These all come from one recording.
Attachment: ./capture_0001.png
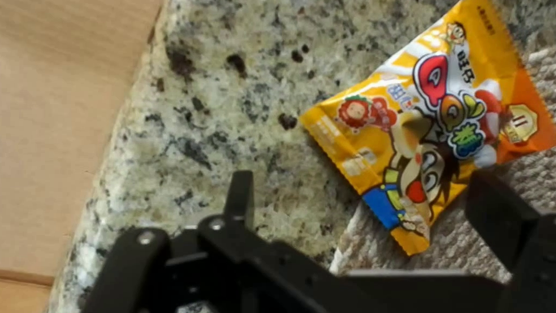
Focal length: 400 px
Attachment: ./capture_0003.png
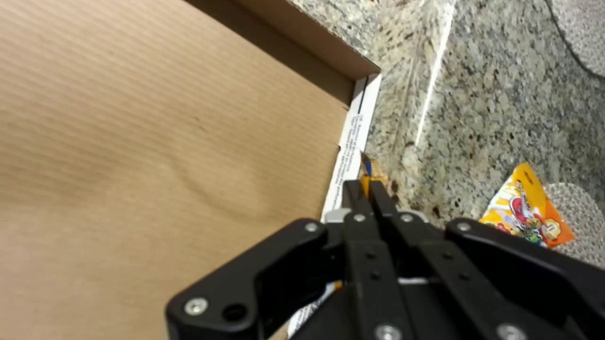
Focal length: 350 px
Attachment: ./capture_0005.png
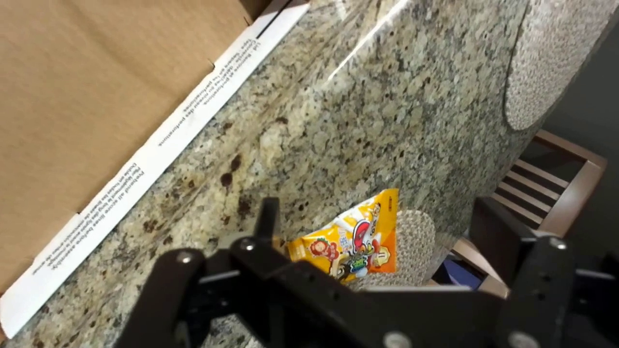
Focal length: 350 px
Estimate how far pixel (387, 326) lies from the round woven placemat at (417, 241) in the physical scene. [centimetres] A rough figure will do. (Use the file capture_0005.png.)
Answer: 40 centimetres
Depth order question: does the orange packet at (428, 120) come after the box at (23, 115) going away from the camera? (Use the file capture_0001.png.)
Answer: no
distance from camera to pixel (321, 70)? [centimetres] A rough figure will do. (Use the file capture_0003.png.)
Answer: 38 centimetres
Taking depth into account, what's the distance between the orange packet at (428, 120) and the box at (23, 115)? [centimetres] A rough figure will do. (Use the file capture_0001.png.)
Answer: 24 centimetres
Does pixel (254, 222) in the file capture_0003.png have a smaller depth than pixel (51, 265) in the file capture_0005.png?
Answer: no
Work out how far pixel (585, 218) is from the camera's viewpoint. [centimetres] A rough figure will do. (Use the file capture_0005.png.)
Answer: 114 centimetres
